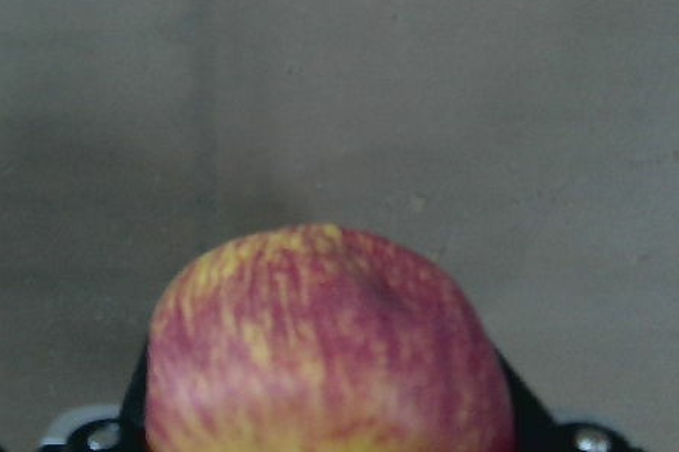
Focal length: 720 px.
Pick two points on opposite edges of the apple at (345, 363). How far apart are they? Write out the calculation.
Real size ≈ 5.8 cm
Opposite edges: (149, 363), (498, 363)
Size in pixels = 498 - 149 = 349 px
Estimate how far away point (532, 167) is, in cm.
17.2
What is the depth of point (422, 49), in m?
0.167
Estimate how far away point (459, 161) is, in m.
0.172
